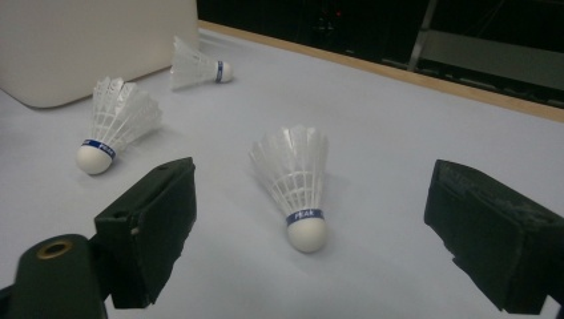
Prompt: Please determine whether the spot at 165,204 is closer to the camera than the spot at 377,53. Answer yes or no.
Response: Yes.

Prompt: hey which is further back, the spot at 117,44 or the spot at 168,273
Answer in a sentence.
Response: The spot at 117,44 is deeper.

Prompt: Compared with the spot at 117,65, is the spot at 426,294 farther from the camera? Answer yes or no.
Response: No.

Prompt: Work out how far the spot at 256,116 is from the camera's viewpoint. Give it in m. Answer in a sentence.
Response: It's 0.332 metres away.

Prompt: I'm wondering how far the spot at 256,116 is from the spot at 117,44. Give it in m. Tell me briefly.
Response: About 0.181 metres apart.

